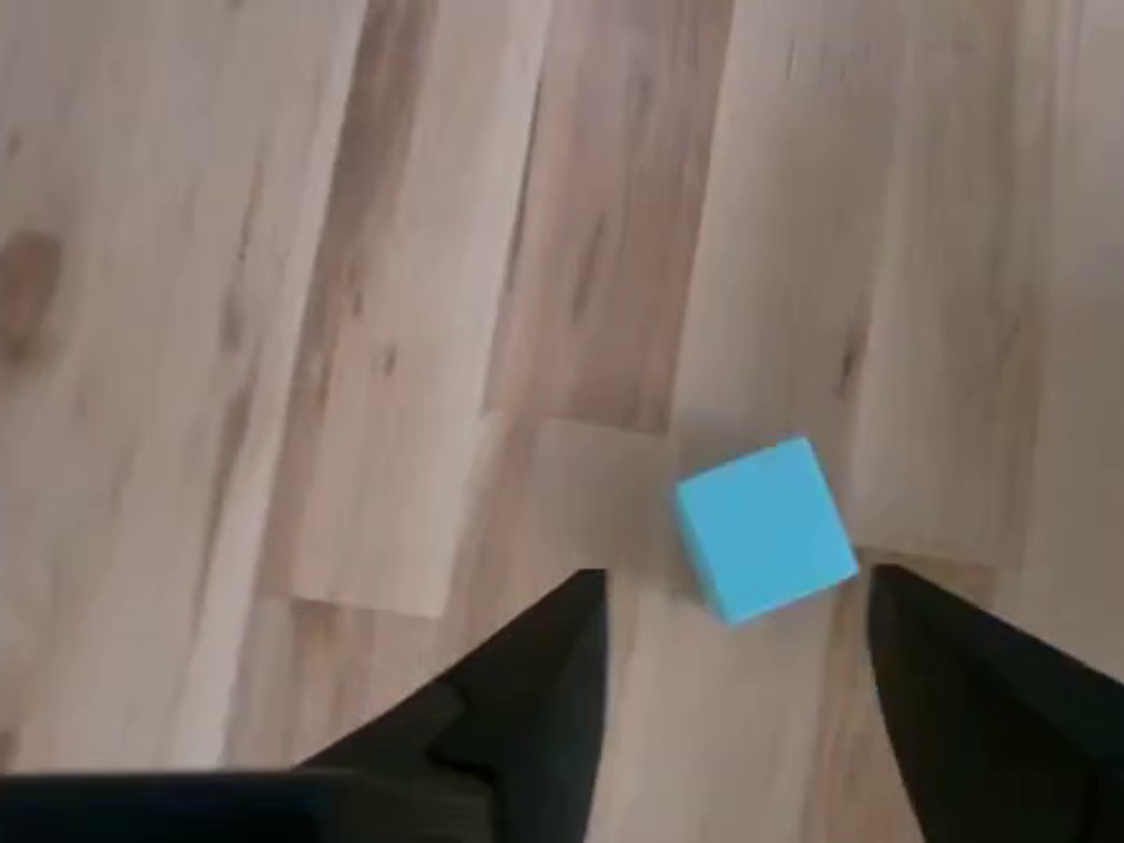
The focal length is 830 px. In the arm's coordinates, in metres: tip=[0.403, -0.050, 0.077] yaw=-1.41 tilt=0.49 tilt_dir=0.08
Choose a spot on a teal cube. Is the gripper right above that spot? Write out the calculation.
Teal cube: pixel (767, 529)
Spot straight below the gripper: (711, 588)
Gap right in the picture ~ 0.011 m
Gap up in the picture ~ 0.012 m
Picture right, in the arm's axes = (cos(yaw), sin(yaw)) = (cos(-1.41), sin(-1.41)) = (0.160, -0.987)
Picture up, in the arm's axes = (-sin(yaw), cos(yaw)) = (0.987, 0.160)
Move = gap right * picture right + gap up * picture up = 0.011 * (0.160, -0.987) + 0.012 * (0.987, 0.160) = (0.014, -0.009) m
Goal = tip + move = (0.403, -0.050) + (0.014, -0.009) = (0.417, -0.059) m
Length of the move = sqrt(0.014**2 + (-0.009)**2) = 0.017 m
Lined up (within 0.02 m)? 0.017 < 0.02, so yes
